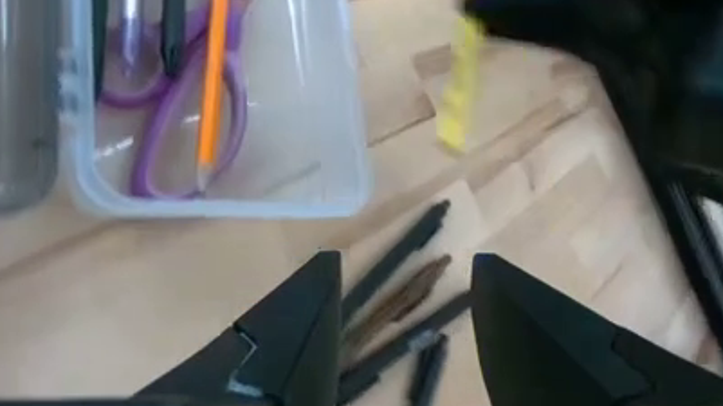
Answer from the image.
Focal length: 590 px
The point at (67, 221) sits 21.6 cm from the camera.
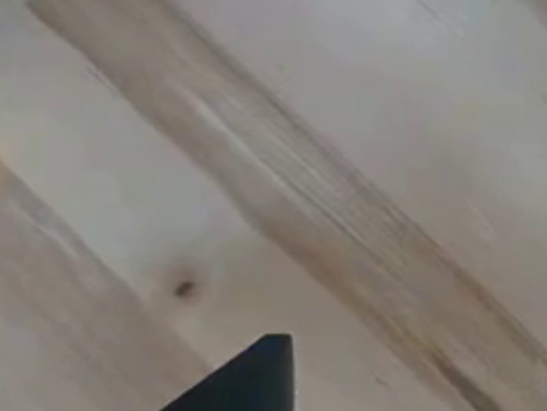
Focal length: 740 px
The point at (473, 219) sits 16.8 cm from the camera.
